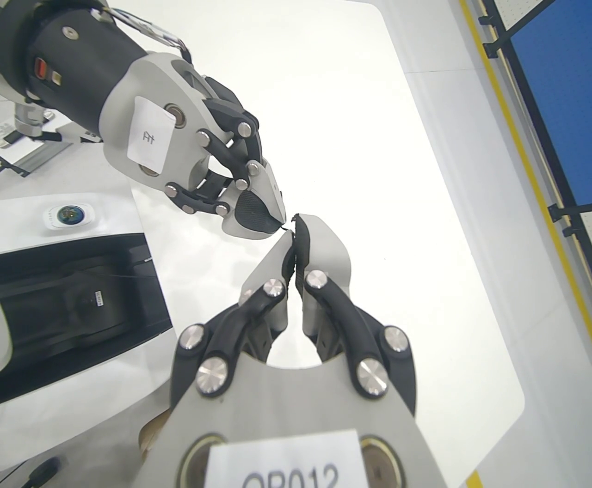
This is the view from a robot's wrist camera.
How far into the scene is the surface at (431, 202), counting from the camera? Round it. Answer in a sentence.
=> From the viewpoint of this photo, the surface at (431, 202) is 44cm away.
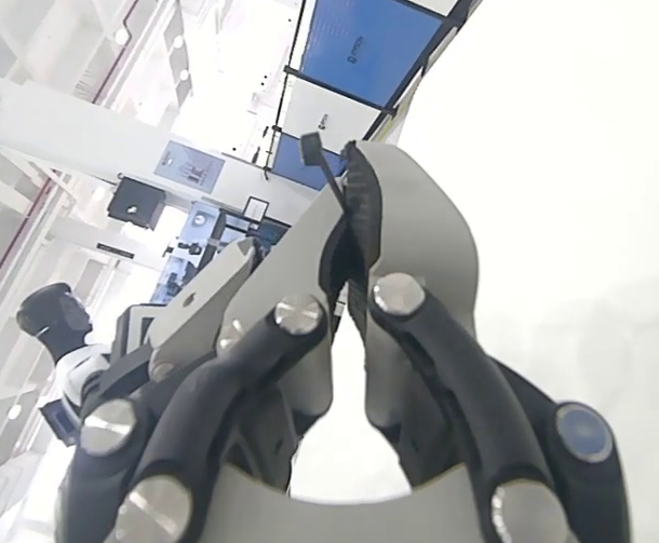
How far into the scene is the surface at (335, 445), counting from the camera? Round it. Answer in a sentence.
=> From the viewpoint of this photo, the surface at (335, 445) is 53cm away.
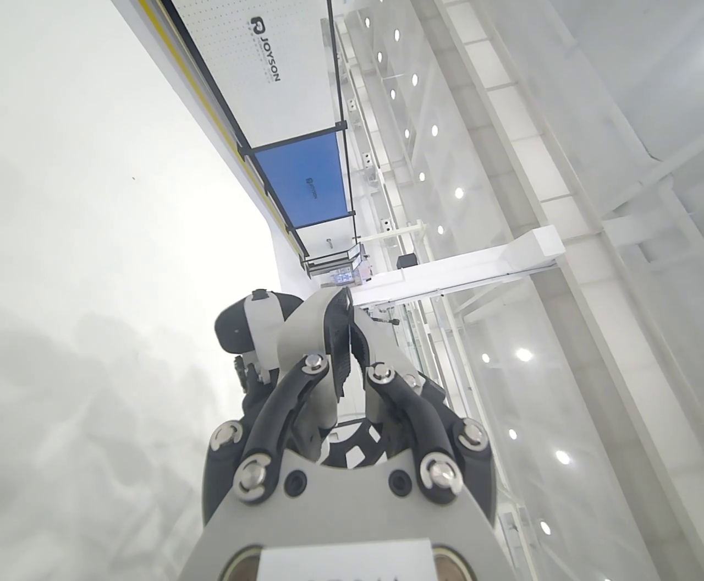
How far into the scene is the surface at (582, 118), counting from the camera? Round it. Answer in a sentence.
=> From the viewpoint of this photo, the surface at (582, 118) is 228cm away.
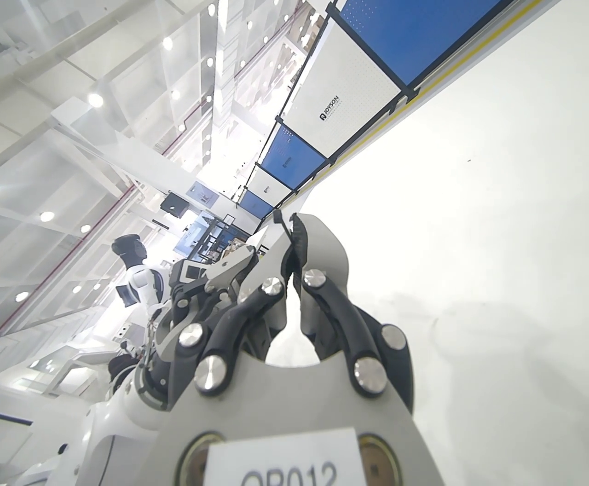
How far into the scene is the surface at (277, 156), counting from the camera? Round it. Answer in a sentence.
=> From the viewpoint of this photo, the surface at (277, 156) is 283cm away.
